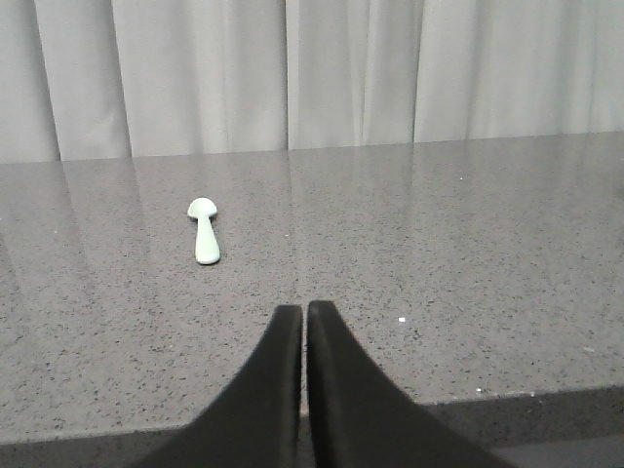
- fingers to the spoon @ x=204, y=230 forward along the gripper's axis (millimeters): 347
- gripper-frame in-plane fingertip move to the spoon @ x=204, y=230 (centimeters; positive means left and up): [9, -12]
